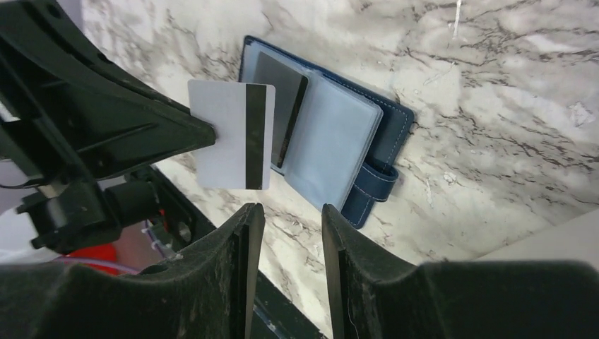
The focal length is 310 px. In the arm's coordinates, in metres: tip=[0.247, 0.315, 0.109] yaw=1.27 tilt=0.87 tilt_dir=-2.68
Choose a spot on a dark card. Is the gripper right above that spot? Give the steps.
Dark card: pixel (275, 74)
Where the gripper would land: (369, 171)
Gap right in the image: about -0.085 m
Gap up in the image: about 0.065 m
Image right, in the arm's axes = (cos(yaw), sin(yaw)) = (cos(1.27), sin(1.27)) = (0.296, 0.955)
Image up, in the arm's axes = (-sin(yaw), cos(yaw)) = (-0.955, 0.296)
Move = gap right * image right + gap up * image up = -0.085 * (0.296, 0.955) + 0.065 * (-0.955, 0.296) = (-0.087, -0.062) m
New position = tip + move = (0.247, 0.315) + (-0.087, -0.062) = (0.160, 0.253) m
Length of the move = sqrt((-0.087)^2 + (-0.062)^2) = 0.107 m
Lined up (within 0.02 m)? 0.107 >= 0.02, so no
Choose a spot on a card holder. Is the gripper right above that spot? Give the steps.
Card holder: pixel (352, 123)
Where the gripper would land: (369, 171)
Gap right in the image: about -0.012 m
Gap up in the image: about 0.032 m
Image right, in the arm's axes = (cos(yaw), sin(yaw)) = (cos(1.27), sin(1.27)) = (0.296, 0.955)
Image up, in the arm's axes = (-sin(yaw), cos(yaw)) = (-0.955, 0.296)
Move = gap right * image right + gap up * image up = -0.012 * (0.296, 0.955) + 0.032 * (-0.955, 0.296) = (-0.034, -0.002) m
New position = tip + move = (0.247, 0.315) + (-0.034, -0.002) = (0.213, 0.313) m
Length of the move = sqrt((-0.034)^2 + (-0.002)^2) = 0.034 m
Lined up (within 0.02 m)? 0.034 >= 0.02, so no
